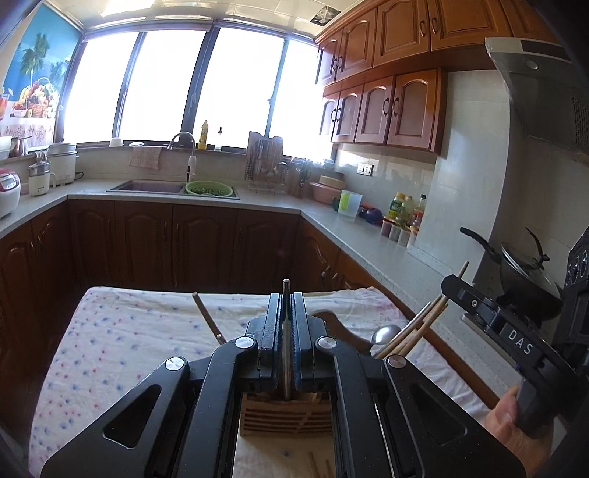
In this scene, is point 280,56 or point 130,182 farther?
point 280,56

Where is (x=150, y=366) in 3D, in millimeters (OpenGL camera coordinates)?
(-211, -199, -276)

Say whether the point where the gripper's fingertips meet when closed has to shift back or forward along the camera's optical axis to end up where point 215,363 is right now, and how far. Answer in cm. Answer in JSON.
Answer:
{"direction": "back", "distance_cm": 6.7}

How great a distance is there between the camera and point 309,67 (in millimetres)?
1618

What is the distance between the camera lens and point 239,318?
44.1cm

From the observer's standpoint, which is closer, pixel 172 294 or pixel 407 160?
pixel 172 294

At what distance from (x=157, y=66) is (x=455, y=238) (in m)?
2.33

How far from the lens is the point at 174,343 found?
33.8cm

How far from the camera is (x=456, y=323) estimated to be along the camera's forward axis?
0.43 metres

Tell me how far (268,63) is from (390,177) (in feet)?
4.63

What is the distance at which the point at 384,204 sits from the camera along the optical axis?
1370mm

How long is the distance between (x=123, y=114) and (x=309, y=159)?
66.91 inches

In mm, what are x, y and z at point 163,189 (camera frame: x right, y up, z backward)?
(-811, 351, -1358)

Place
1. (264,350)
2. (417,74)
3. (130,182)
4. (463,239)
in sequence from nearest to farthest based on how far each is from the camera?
1. (264,350)
2. (463,239)
3. (417,74)
4. (130,182)

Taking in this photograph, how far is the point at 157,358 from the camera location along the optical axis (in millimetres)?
296

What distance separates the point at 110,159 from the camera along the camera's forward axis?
50.94 inches

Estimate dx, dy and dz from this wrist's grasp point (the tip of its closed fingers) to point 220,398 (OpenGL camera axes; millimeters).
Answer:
(-16, -6, 83)

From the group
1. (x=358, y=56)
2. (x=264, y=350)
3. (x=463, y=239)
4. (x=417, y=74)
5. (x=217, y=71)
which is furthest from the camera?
(x=217, y=71)

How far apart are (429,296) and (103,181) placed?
1.94 m

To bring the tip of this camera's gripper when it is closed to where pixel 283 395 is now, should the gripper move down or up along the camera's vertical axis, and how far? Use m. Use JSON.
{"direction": "down", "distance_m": 0.117}

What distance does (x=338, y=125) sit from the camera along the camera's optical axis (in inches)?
56.46

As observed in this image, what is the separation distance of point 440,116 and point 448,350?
0.87 metres

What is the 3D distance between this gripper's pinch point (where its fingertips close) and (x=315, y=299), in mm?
442

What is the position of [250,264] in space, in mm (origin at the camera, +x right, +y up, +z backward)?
(-196, -135, -1343)

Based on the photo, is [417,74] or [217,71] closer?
[417,74]

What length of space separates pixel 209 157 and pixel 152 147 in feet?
1.49

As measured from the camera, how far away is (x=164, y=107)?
144.0 cm
